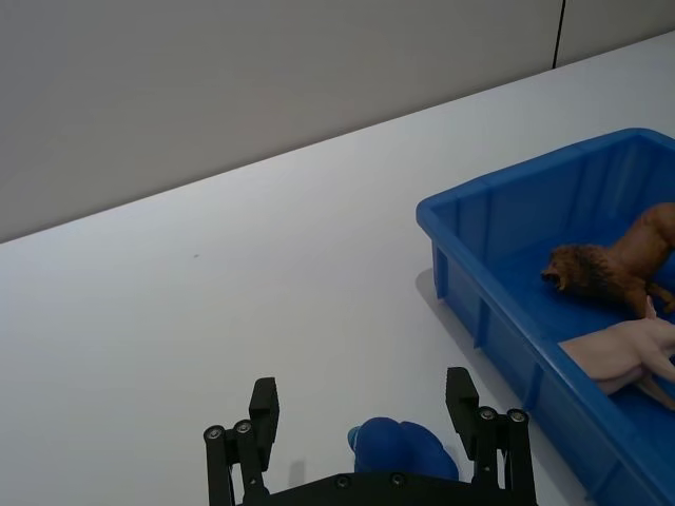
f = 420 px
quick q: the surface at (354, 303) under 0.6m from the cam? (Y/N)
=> Y
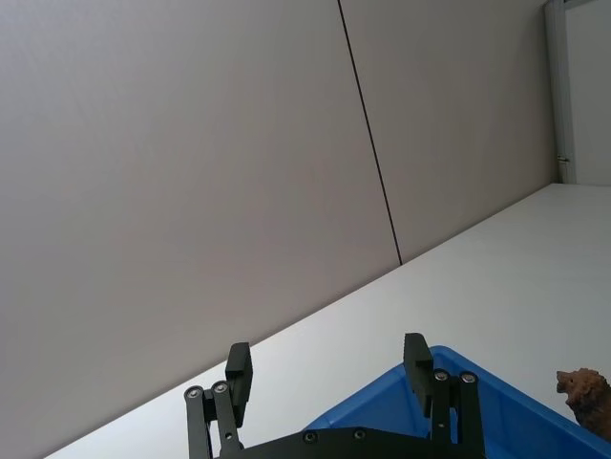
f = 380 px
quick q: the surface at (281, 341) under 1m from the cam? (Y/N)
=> Y
